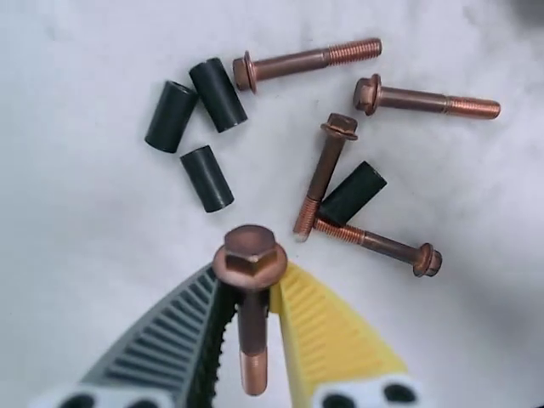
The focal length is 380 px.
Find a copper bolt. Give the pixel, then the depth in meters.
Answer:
(248, 259), 0.108 meters

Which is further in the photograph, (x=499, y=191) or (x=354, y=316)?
(x=499, y=191)

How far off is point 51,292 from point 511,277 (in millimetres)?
294

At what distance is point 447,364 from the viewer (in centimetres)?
24.6

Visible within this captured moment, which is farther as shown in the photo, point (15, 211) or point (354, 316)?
point (15, 211)

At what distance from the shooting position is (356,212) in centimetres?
21.4

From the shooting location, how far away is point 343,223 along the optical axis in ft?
0.709

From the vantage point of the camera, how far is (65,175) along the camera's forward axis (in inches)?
9.35

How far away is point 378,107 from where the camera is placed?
8.25 inches

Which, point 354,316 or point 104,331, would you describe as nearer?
point 354,316

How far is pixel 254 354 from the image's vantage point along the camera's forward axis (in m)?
0.134

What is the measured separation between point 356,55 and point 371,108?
0.028 meters

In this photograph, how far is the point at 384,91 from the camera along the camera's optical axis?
195 millimetres

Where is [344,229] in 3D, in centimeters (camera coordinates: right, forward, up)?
(4.1, 22.1, -1.4)

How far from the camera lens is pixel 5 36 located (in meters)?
0.216

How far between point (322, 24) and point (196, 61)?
0.228ft

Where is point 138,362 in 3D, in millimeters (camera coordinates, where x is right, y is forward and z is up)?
(-30, 85, -34)

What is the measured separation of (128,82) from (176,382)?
0.601 feet
